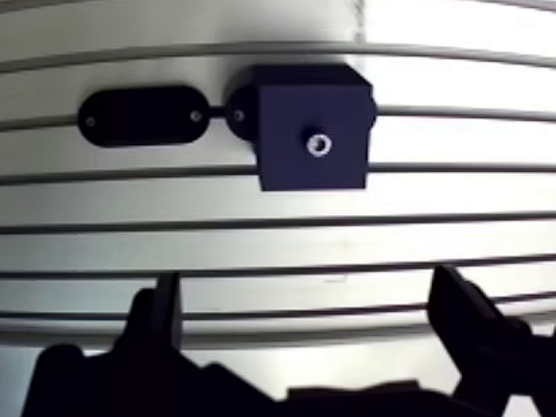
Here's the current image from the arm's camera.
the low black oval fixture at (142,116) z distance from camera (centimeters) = 38
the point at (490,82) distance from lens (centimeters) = 40
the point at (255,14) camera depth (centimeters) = 36
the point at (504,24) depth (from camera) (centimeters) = 38
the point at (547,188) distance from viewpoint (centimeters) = 45
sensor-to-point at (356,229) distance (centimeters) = 46
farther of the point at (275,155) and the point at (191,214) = point at (191,214)
